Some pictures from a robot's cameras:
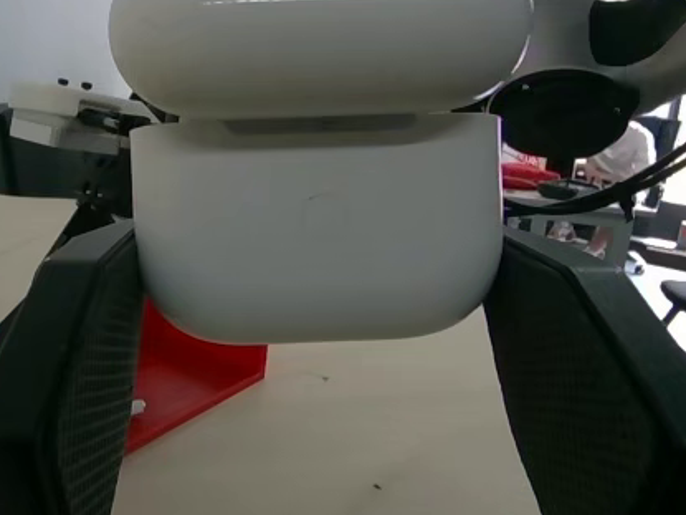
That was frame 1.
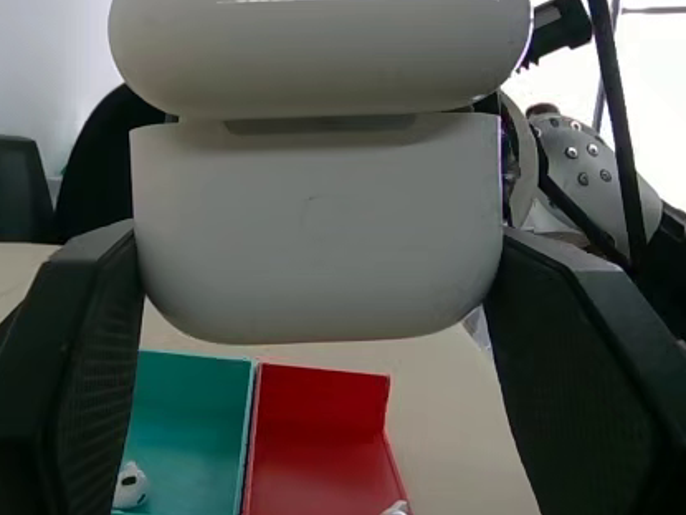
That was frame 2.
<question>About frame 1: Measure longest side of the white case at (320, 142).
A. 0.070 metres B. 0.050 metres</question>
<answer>B</answer>
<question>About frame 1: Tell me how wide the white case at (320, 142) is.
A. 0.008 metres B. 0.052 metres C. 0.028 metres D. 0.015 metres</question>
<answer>C</answer>
